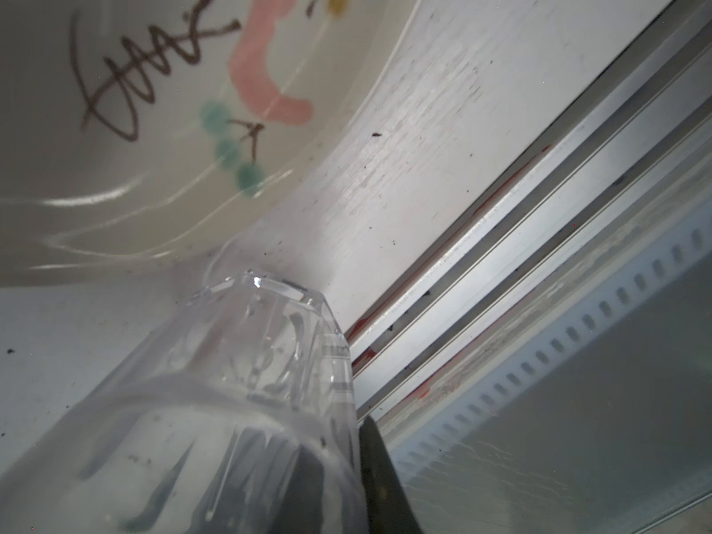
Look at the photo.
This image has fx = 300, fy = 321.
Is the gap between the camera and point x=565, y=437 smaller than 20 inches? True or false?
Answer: True.
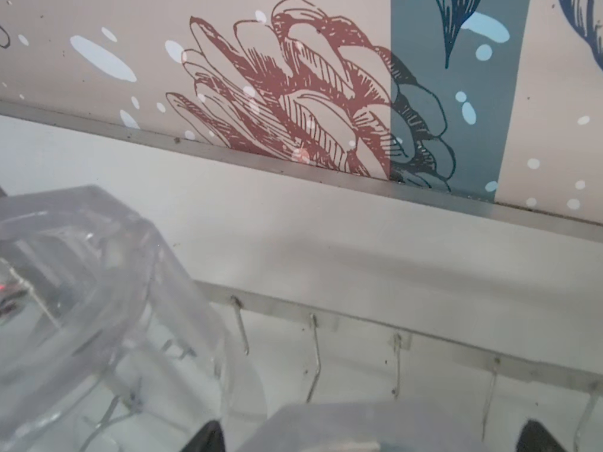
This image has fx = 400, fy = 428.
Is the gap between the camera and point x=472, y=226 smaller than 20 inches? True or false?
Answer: True.
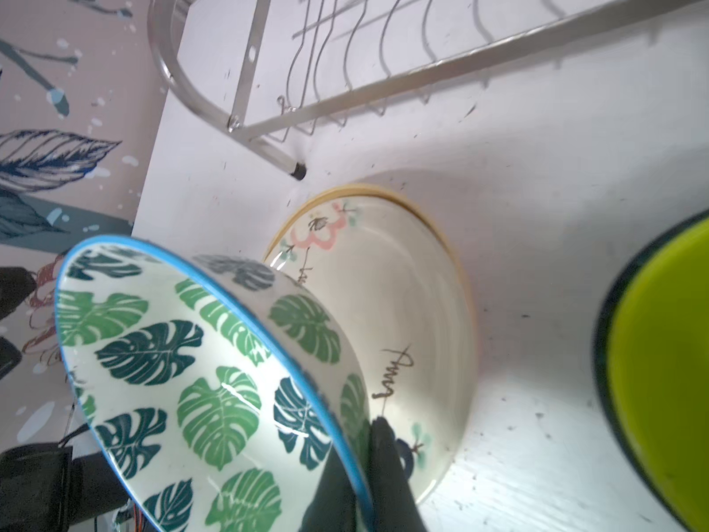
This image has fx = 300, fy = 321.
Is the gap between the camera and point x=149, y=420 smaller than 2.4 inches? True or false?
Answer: False.
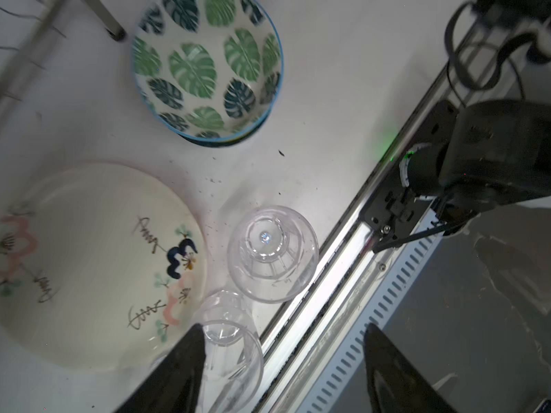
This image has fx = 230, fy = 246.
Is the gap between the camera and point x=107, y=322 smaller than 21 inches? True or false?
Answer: True.
